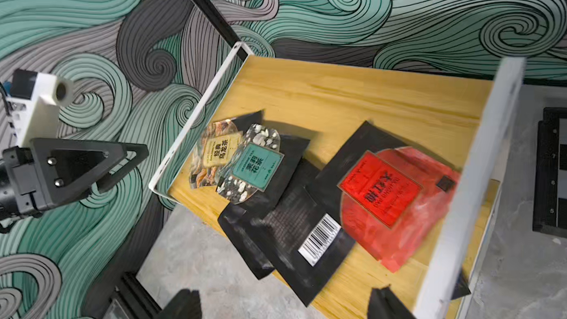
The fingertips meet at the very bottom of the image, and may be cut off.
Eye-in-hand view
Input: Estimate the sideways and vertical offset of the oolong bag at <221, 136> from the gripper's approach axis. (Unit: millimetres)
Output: left 68 mm, down 45 mm
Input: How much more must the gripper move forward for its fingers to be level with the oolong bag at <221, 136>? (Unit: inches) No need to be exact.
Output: approx. 9 in
